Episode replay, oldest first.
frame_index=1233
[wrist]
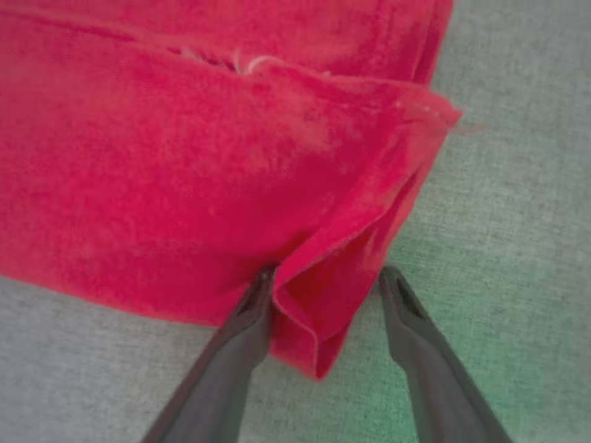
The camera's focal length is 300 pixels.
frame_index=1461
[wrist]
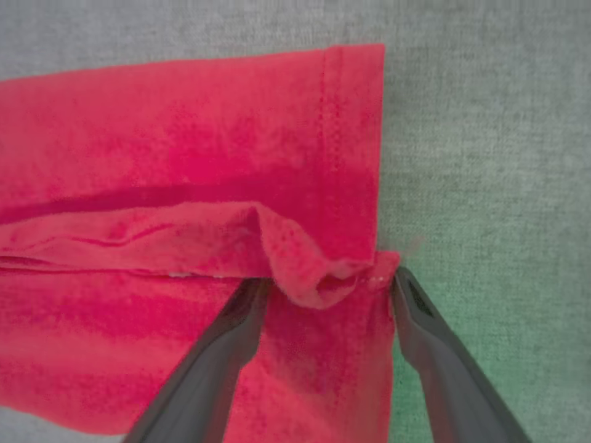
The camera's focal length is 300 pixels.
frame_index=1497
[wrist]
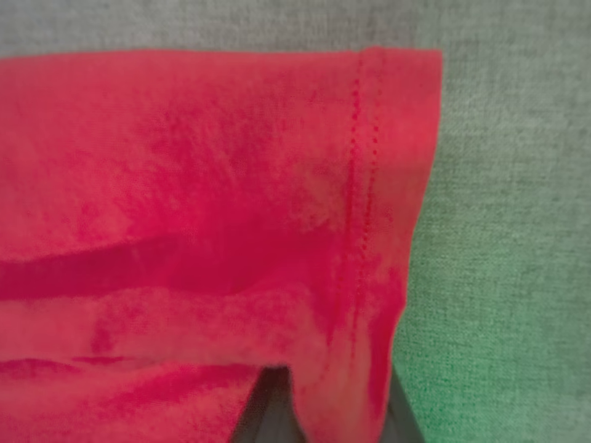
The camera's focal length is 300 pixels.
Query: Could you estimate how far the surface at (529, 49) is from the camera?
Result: 0.071 m
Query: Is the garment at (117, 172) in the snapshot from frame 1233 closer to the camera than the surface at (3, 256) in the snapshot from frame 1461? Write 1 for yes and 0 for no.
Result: 1
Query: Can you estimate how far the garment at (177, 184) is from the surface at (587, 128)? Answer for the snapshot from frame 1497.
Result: 0.107 m
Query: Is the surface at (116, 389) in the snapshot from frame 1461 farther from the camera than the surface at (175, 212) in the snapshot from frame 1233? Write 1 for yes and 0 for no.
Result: 1
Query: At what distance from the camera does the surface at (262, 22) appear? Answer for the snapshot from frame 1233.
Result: 0.101 m
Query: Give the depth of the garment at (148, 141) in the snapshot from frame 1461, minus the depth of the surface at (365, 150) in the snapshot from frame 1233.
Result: 0.022 m
